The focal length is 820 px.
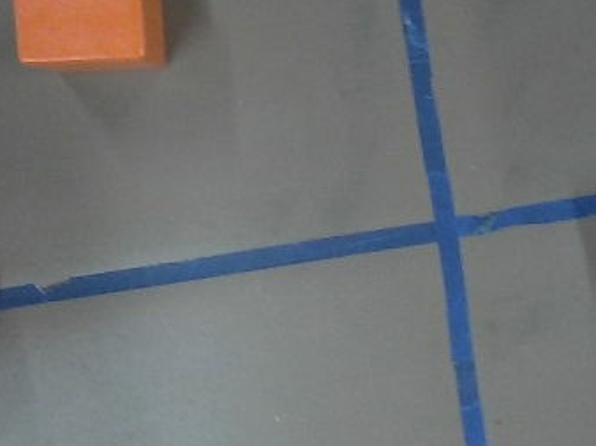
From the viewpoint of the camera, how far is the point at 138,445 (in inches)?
15.25

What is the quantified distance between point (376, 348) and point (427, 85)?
123 millimetres

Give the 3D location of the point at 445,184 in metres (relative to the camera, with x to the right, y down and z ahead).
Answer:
(0.067, -0.018, 0.373)

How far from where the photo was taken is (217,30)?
0.366 metres

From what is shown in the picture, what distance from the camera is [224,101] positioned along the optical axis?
0.370 metres

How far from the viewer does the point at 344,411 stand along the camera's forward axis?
0.385 metres

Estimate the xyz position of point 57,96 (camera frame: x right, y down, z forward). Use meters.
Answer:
(-0.108, -0.057, 0.370)

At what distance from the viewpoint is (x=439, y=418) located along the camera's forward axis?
1.264 feet

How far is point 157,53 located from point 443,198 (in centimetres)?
14.2

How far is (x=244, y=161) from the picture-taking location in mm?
373

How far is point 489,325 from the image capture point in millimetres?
380

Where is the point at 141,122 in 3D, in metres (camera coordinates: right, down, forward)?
(-0.070, -0.045, 0.371)

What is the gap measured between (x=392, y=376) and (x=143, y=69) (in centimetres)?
18.1

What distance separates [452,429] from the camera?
38.6cm

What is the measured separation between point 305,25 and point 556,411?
0.214 meters

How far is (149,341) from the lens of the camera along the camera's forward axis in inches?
15.04

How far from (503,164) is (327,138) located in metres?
0.081

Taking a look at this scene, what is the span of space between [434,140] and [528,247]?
66mm
